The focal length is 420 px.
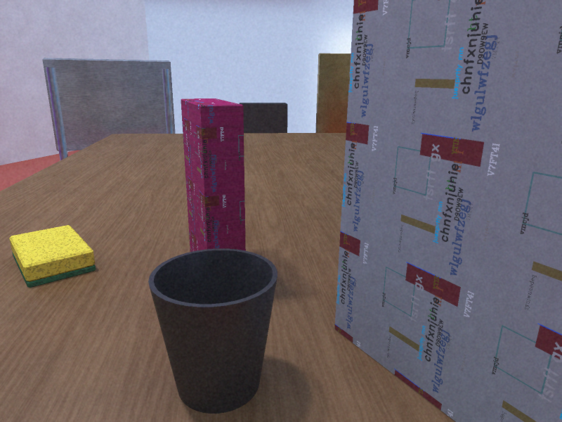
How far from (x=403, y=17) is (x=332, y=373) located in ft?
0.767

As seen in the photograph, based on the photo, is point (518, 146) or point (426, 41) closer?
point (518, 146)

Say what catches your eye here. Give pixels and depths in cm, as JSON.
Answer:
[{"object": "box", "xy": [214, 173], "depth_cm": 35.9}, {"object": "cup", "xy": [218, 333], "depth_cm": 23.0}, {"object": "sponge", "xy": [51, 255], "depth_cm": 42.0}]

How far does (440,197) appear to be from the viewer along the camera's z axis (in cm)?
23.7

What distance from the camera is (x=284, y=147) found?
3.933ft

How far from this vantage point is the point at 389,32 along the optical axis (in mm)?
248

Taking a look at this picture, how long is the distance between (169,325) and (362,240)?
143mm

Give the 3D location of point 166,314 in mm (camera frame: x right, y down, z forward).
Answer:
(-64, 57, 233)

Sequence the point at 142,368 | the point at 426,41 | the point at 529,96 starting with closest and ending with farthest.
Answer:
1. the point at 529,96
2. the point at 426,41
3. the point at 142,368

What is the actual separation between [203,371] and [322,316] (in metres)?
0.145

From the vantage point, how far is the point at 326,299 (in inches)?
15.36

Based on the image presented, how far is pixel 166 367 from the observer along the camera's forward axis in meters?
0.298

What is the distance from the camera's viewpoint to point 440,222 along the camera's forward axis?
0.786 feet

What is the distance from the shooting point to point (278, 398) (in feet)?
0.889

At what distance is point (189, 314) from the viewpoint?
225mm

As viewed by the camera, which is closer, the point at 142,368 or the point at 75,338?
the point at 142,368

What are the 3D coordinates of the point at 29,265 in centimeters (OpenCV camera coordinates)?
(-24.1, 5.2, 40.0)

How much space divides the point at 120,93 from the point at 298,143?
0.721m
